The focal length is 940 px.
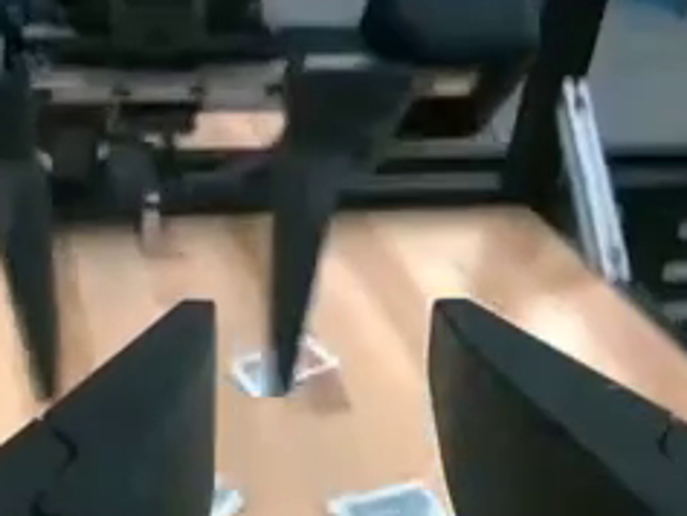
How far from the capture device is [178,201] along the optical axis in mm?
652

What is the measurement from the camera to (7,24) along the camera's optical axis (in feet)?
0.720

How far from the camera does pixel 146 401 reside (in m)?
0.077

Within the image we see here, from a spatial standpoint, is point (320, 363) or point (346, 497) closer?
point (346, 497)

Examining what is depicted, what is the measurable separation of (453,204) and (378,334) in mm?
199

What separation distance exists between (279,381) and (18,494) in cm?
16.1

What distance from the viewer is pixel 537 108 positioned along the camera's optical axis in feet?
2.369

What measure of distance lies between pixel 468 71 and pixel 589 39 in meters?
0.495

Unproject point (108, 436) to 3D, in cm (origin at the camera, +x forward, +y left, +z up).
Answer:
(7.1, 1.8, -1.3)

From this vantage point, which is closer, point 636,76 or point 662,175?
point 662,175

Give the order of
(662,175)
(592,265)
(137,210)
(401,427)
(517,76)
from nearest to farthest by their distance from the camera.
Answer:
(517,76)
(401,427)
(137,210)
(592,265)
(662,175)

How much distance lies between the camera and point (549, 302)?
25.31 inches

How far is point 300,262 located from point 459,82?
2.52 inches

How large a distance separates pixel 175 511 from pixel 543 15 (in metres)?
0.655

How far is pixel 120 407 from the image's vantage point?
0.076 metres

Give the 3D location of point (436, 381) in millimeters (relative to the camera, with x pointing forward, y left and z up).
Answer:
(106, -10, -13)

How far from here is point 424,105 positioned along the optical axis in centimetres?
25.7

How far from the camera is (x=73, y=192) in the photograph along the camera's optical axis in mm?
633

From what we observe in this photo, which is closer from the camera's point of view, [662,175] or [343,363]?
[343,363]

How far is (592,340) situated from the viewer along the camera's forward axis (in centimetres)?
60.9

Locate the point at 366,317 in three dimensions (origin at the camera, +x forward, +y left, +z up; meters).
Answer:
(0.589, -0.012, -0.036)

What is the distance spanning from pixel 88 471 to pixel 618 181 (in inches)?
30.08

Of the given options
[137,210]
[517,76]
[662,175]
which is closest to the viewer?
[517,76]
